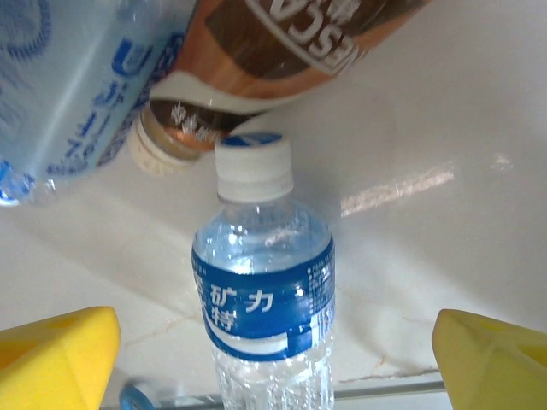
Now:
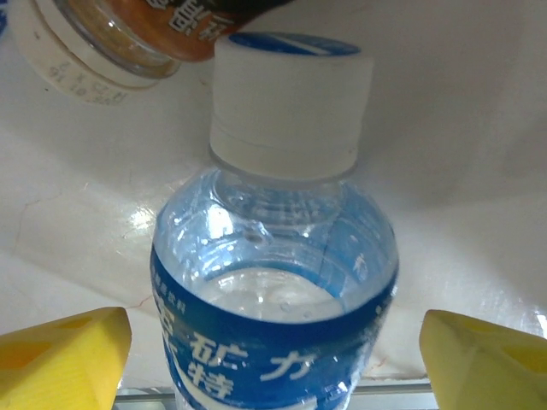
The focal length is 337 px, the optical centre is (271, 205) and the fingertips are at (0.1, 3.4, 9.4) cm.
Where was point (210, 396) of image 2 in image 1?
[224, 330]
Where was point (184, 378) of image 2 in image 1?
[211, 324]
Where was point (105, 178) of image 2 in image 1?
[169, 222]
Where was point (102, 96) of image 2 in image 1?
[167, 173]
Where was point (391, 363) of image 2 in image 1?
[390, 360]
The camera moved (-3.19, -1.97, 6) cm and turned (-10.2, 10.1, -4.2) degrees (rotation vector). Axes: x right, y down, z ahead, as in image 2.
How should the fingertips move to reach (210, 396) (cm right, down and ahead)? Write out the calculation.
Match in image 1: (224, 330)
Lens distortion: small
Corrected for the turn = (224, 330) rotated by (10.2, -10.1, 4.2) degrees = (158, 263)
Shift in y = 263 - 396 = -133 px
Pixels from centre = 263 - 205 = 58 px
Depth = (focal length × move down - pixels from centre × move ahead) / shift = (337 × (-1.97) - 58 × 6) / (-133) = (-663.89 - 348) / (-133) = -1011.89 / (-133) = 7.6 cm
Right of the camera = (x - centre x) × depth / focal length = (210 - 271) × 7.6 / 337 = -1.4 cm
Down from the camera = (y - centre y) × depth / focal length = (396 - 205) × 7.6 / 337 = 4.3 cm
From the fingertips = (right, down, depth) - fingertips = (-1.4, 4.3, 7.6) - (0.1, 3.4, 9.4) = (-1.5, 0.9, -1.8) cm
Is that point where the fingertips would close? yes
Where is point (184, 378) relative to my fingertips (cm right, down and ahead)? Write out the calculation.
Match in image 1: (211, 324)
Lens distortion: small
Corrected for the turn = (211, 324) rotated by (10.2, -10.1, 4.2) degrees = (145, 257)
Shift in y = 257 - 378 = -121 px
Pixels from centre = 257 - 205 = 52 px
Depth = (focal length × move down - pixels from centre × move ahead) / shift = (337 × (-1.97) - 52 × 6) / (-121) = (-663.89 - 312) / (-121) = -975.89 / (-121) = 8.1 cm
Right of the camera = (x - centre x) × depth / focal length = (184 - 271) × 8.1 / 337 = -2.1 cm
Down from the camera = (y - centre y) × depth / focal length = (378 - 205) × 8.1 / 337 = 4.2 cm
From the fingertips = (right, down, depth) - fingertips = (-2.1, 4.2, 8.1) - (0.1, 3.4, 9.4) = (-2.2, 0.8, -1.3) cm
Is that point where the fingertips would close? maybe
